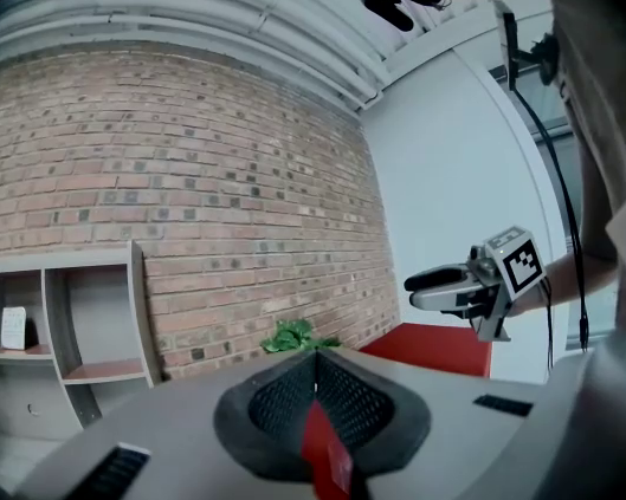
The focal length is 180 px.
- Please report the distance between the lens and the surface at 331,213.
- 98.5 cm
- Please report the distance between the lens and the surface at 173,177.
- 51.8 cm
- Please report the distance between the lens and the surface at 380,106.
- 137.0 cm
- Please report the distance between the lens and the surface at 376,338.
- 104.0 cm
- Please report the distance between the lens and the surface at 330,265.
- 90.7 cm
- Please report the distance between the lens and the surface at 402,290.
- 127.2 cm
